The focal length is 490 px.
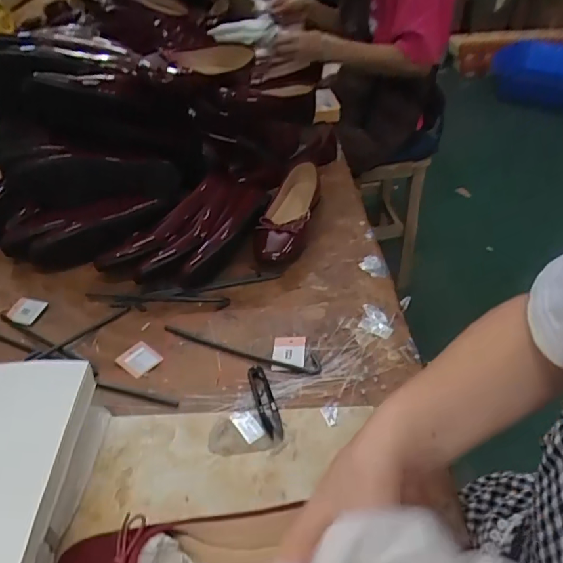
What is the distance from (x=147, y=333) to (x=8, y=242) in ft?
0.90

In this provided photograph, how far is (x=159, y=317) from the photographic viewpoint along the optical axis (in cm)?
66.0

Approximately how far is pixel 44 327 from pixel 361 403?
427mm

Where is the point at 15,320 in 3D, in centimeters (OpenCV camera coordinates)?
(-36.0, 5.3, 66.3)

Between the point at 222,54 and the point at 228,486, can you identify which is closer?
the point at 228,486

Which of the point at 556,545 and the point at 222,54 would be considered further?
the point at 222,54

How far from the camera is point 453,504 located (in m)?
0.45

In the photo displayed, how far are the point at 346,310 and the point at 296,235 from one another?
14.6 centimetres

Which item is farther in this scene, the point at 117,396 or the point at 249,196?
the point at 249,196

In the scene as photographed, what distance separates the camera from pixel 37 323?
0.66m

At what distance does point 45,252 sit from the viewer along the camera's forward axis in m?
0.72

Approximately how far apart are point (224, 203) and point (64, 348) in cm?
30.3

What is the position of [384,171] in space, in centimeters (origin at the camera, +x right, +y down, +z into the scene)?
(27.6, -29.4, 131.2)

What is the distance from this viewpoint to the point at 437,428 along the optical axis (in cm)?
30.6

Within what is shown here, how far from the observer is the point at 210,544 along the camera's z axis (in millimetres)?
403

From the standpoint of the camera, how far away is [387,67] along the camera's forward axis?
3.359 feet

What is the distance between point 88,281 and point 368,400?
43.7 cm

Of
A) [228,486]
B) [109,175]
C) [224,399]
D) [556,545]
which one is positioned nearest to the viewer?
[556,545]

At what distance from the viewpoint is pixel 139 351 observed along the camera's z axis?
60.0cm

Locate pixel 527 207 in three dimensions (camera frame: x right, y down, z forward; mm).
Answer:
(1090, -330, 2177)

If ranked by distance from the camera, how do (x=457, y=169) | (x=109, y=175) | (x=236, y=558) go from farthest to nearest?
(x=457, y=169)
(x=109, y=175)
(x=236, y=558)

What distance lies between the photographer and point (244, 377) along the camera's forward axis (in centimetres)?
56.4

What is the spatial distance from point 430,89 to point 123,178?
923 millimetres
